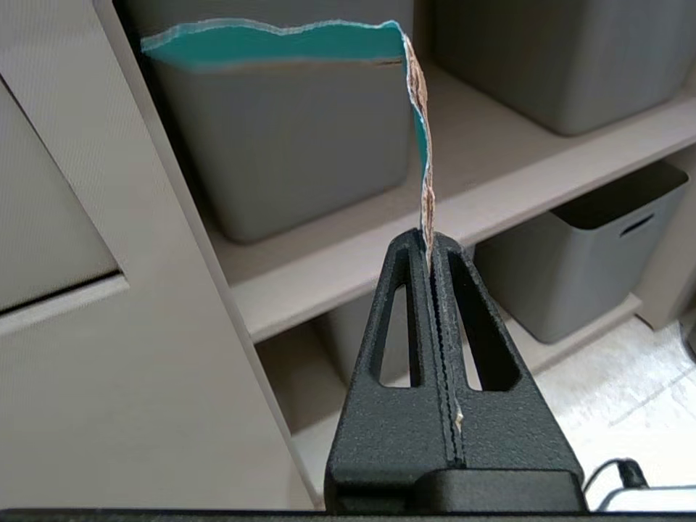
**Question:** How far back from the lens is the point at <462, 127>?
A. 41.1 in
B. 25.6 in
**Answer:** B. 25.6 in

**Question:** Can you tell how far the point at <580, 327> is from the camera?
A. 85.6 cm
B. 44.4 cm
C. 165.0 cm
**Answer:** A. 85.6 cm

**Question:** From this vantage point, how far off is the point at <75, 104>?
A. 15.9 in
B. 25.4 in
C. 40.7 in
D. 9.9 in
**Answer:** D. 9.9 in

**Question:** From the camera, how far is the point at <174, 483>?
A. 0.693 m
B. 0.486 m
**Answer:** B. 0.486 m

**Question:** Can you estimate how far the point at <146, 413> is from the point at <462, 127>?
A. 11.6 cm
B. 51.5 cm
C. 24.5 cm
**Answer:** B. 51.5 cm

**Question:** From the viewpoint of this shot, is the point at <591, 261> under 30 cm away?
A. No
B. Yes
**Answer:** A. No

